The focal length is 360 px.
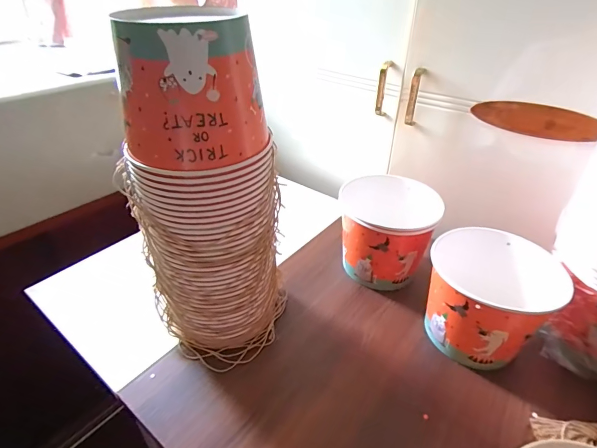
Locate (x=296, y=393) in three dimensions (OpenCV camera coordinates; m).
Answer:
(-0.003, 0.218, 0.470)

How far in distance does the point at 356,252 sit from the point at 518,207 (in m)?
0.515

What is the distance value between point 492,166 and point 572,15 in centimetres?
34.8

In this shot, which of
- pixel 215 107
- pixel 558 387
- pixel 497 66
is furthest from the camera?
pixel 497 66

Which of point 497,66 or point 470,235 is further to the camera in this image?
point 497,66

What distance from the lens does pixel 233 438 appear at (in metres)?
0.424

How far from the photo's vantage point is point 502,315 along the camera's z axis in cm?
43.6

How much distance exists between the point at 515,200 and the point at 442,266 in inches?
20.13

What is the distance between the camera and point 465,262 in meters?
0.494

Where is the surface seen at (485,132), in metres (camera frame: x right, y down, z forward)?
(0.428, -0.210, 0.822)

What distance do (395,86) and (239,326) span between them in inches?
20.78

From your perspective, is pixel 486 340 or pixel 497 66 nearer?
pixel 486 340

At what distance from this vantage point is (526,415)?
17.77 inches

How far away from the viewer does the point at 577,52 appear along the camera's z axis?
0.578 metres

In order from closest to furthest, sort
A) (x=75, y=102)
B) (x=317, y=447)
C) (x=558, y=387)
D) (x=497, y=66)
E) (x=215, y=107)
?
(x=215, y=107)
(x=317, y=447)
(x=558, y=387)
(x=497, y=66)
(x=75, y=102)

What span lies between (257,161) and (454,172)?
63.1cm

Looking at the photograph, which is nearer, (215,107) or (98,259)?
(215,107)

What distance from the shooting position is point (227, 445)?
419 millimetres

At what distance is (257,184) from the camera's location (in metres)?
0.423

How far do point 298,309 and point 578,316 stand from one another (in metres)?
0.378

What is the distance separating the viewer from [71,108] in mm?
836

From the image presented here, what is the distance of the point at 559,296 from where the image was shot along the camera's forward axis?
440 mm

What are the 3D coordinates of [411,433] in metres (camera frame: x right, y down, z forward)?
(0.134, 0.249, 0.433)
